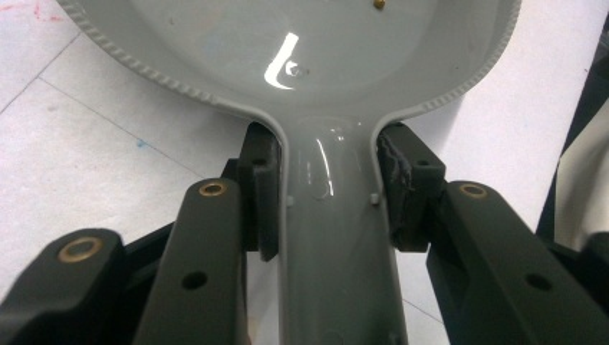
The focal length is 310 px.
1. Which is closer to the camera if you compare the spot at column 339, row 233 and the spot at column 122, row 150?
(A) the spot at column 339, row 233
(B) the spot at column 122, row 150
A
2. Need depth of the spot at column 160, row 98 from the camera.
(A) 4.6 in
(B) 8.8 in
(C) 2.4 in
A
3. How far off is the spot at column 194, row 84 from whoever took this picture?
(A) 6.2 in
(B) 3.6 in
B
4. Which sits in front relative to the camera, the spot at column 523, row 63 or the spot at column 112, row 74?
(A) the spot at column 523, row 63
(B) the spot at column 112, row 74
B
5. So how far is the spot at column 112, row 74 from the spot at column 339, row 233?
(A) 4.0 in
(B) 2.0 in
A
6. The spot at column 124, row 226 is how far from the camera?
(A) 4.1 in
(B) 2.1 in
A
